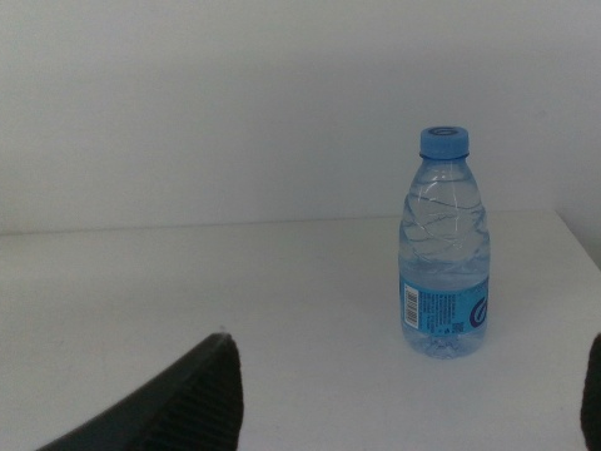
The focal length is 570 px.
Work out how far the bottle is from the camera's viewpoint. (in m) 0.391 metres
